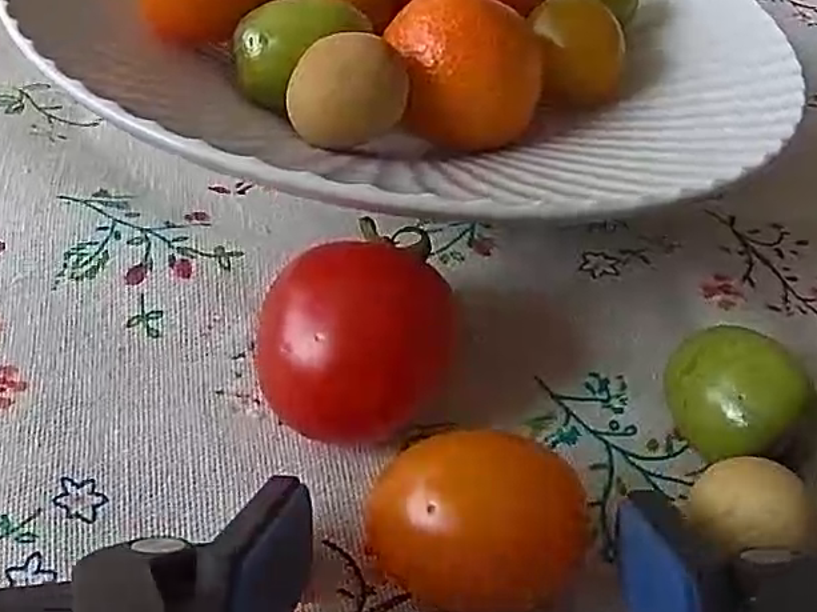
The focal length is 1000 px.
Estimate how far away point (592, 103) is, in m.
0.253
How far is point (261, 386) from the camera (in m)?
0.171
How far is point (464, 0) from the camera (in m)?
0.227
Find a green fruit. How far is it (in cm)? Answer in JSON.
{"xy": [740, 394], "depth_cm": 17.6}
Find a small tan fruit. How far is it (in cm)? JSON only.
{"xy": [753, 507], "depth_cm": 15.4}
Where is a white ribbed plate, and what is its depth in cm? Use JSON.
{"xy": [707, 114], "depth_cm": 23.8}
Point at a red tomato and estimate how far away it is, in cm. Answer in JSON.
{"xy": [356, 340], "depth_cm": 16.5}
